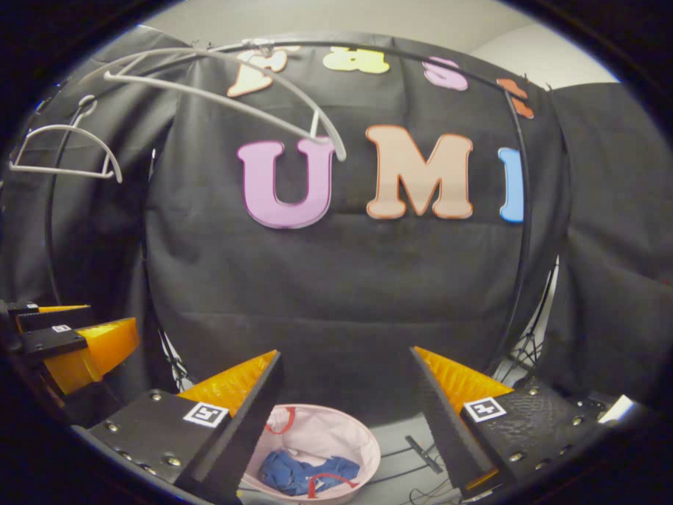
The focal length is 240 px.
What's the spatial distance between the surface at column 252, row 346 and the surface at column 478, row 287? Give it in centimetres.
That's roughly 76.9 centimetres.

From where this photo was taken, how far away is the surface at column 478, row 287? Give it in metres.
It's about 0.674 metres away.

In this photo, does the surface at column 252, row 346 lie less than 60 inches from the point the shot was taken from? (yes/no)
yes

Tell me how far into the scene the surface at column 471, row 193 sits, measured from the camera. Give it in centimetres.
That's 63.9 centimetres.

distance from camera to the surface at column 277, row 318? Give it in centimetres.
Its depth is about 66.5 centimetres.

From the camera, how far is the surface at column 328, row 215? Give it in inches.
25.6 inches from the camera.

